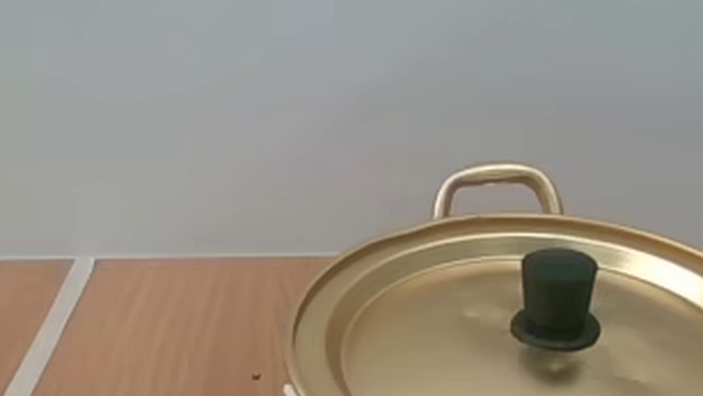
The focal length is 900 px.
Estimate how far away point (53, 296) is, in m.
0.463
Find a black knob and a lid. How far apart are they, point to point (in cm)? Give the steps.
Black knob: at (555, 319), depth ≈ 27.2 cm
Lid: at (514, 365), depth ≈ 27.1 cm
Difference across the image ≈ 1.9 cm
Depth difference = 27.2 − 27.1 = 0.1 cm
Straight-line distance = √(difference across the image² + depth difference²) = √(1.9² + 0.1²) = 1.9 cm
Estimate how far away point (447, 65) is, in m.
0.444
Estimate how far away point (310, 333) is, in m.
0.292
